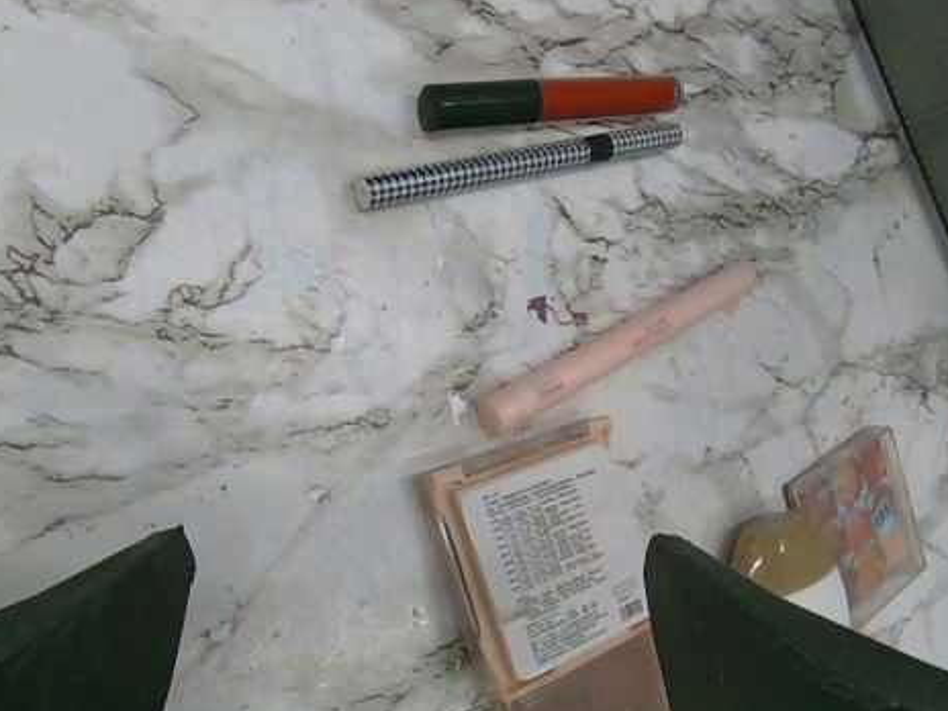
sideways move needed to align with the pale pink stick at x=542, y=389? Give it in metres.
right: 0.036
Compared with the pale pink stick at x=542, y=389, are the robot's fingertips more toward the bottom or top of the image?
bottom
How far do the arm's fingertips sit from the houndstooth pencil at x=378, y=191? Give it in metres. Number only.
0.121
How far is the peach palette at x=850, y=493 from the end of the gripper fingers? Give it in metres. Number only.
0.247
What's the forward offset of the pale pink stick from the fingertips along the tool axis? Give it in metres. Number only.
0.099
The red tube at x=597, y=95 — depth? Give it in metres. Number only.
0.262
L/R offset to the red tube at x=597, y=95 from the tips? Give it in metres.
right: 0.055
